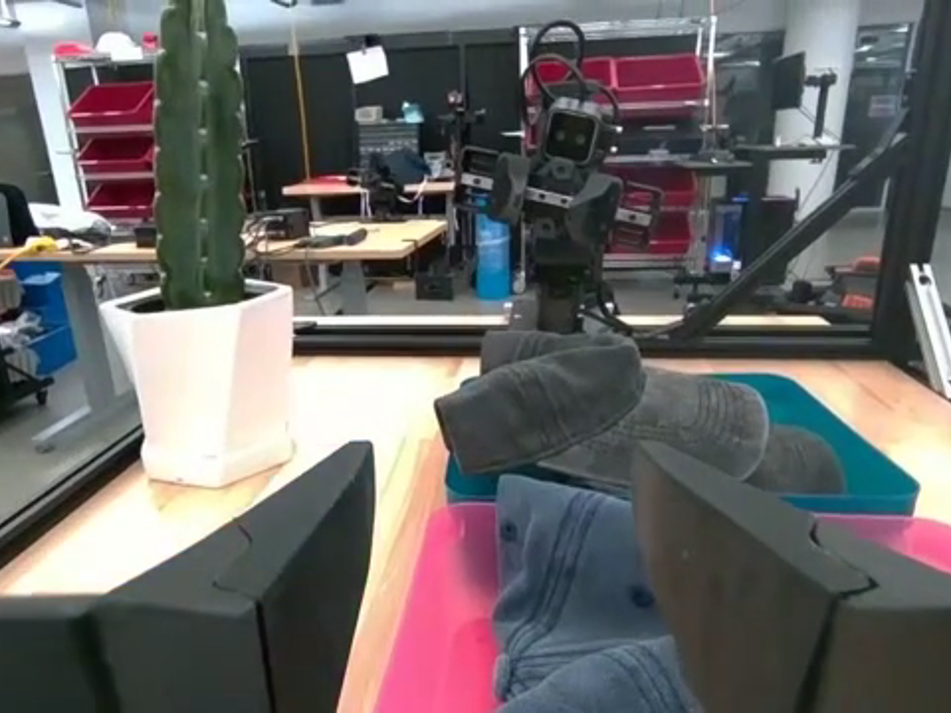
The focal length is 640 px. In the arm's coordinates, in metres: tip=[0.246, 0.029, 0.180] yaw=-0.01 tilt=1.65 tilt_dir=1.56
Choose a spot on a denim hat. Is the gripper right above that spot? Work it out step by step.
Denim hat: at (573, 593)
Where the gripper would land: below the picture
Error right in the picture ≈ 0.042 m
Error up in the picture ≈ 0.139 m
Picture right, in the arm's axes = (cos(yaw), sin(yaw)) = (cos(-0.01), sin(-0.01)) = (1.000, -0.010)
Picture up, in the arm's axes = (-sin(yaw), cos(yaw)) = (0.010, 1.000)
Move = error right × picture right + error up × picture up = 0.042 × (1.000, -0.010) + 0.139 × (0.010, 1.000) = (0.043, 0.139) m
New position = tip + move = (0.246, 0.029) + (0.043, 0.139) = (0.289, 0.168) m
Length of the move = √(0.043² + 0.139²) = 0.145 m
Lined up (within 0.02 m)? 0.145 ≥ 0.02, so no
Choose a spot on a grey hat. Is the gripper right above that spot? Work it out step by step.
Grey hat: at (605, 405)
Where the gripper would land: below the picture
Error right in the picture ≈ 0.080 m
Error up in the picture ≈ 0.257 m
Picture right, in the arm's axes = (cos(yaw), sin(yaw)) = (cos(-0.01), sin(-0.01)) = (1.000, -0.010)
Picture up, in the arm's axes = (-sin(yaw), cos(yaw)) = (0.010, 1.000)
Move = error right × picture right + error up × picture up = 0.080 × (1.000, -0.010) + 0.257 × (0.010, 1.000) = (0.083, 0.256) m
New position = tip + move = (0.246, 0.029) + (0.083, 0.256) = (0.329, 0.285) m
Length of the move = √(0.083² + 0.256²) = 0.269 m
Lined up (within 0.02 m)? 0.269 ≥ 0.02, so no
